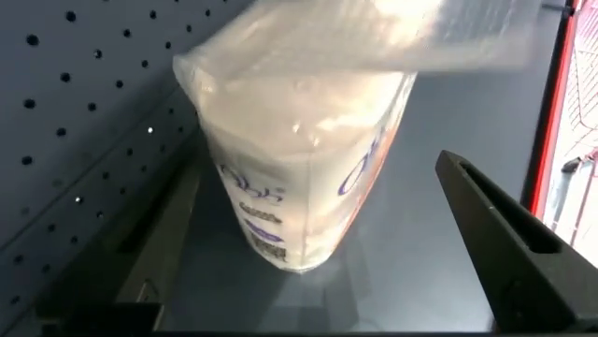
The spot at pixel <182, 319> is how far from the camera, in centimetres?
The z-distance from the camera to the spot at pixel <182, 319> is 21 centimetres.

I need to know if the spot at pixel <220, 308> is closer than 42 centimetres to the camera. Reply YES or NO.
YES

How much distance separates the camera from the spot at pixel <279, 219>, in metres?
The estimated depth of the spot at pixel <279, 219> from the camera is 0.13 metres.

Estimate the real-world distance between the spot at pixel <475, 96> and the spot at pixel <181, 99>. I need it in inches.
The distance of the spot at pixel <475, 96> from the spot at pixel <181, 99> is about 11 inches.

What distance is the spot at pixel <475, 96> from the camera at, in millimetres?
From the viewpoint of this photo, the spot at pixel <475, 96> is 296 millimetres away.

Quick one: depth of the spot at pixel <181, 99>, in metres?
From the lens, the spot at pixel <181, 99> is about 0.29 metres away.

